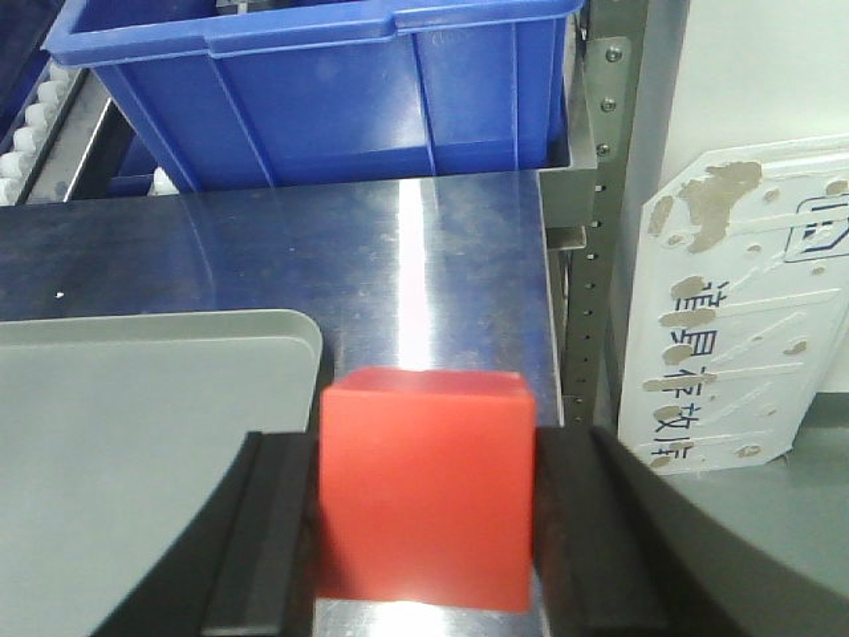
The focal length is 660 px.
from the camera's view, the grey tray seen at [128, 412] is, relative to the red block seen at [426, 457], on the left.
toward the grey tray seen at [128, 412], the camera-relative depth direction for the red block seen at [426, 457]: farther
